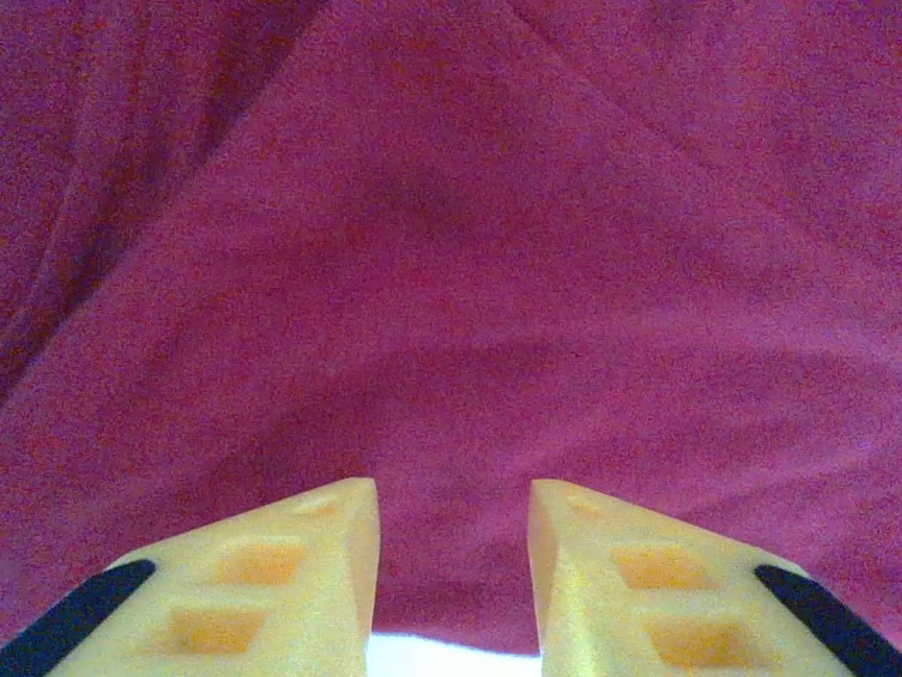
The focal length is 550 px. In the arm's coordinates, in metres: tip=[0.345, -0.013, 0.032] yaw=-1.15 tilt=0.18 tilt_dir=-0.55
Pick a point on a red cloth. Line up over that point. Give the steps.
Red cloth: at (455, 253)
Where the gripper would land: (441, 444)
Error right in the picture ≈ 0.003 m
Error up in the picture ≈ 0.040 m
Picture right, in the arm's axes = (cos(yaw), sin(yaw)) = (cos(-1.15), sin(-1.15)) = (0.408, -0.913)
Picture up, in the arm's axes = (-sin(yaw), cos(yaw)) = (0.913, 0.408)
Move = error right · picture right + error up · picture up = 0.003 · (0.408, -0.913) + 0.040 · (0.913, 0.408) = (0.038, 0.014) m
Goal = tip + move = (0.345, -0.013) + (0.038, 0.014) = (0.383, 0.001) m
Distance to move = √(0.038² + 0.014²) = 0.040 m
Lined up already (within 0.02 m)? 0.040 ≥ 0.02, so no
